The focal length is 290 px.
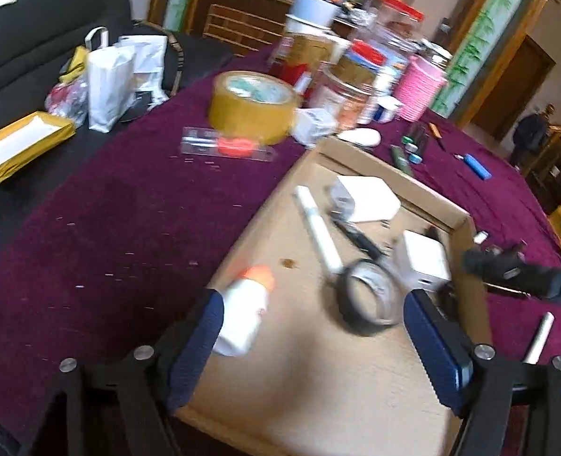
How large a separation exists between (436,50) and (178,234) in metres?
0.57

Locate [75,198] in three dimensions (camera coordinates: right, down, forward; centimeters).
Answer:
(-18.0, -2.3, 20.5)

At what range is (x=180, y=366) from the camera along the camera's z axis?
76 mm

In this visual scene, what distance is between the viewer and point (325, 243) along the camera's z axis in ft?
0.81

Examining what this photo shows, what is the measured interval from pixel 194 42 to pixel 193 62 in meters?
0.21

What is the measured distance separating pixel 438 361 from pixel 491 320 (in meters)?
0.27

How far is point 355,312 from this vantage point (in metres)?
0.19

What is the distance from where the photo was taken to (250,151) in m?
0.30

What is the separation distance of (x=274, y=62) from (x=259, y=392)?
45.5 cm

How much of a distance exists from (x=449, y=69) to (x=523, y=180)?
2.607ft

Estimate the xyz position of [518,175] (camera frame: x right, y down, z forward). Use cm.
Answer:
(74.9, -16.0, 67.9)

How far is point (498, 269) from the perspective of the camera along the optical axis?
0.14 meters

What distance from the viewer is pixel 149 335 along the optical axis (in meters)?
0.16

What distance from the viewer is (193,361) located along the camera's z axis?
3.30 inches

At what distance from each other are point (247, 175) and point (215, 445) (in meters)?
0.24

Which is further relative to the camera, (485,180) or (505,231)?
(485,180)

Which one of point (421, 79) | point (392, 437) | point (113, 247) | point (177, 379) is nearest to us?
point (177, 379)

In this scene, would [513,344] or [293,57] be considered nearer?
[513,344]

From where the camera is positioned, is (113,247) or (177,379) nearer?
(177,379)

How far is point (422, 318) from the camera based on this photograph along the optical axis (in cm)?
9.2

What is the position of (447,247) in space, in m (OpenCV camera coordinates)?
(0.197, 0.026, 0.302)

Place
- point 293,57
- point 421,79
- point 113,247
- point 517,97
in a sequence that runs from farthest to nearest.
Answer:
1. point 517,97
2. point 421,79
3. point 293,57
4. point 113,247

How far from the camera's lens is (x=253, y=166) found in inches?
11.87
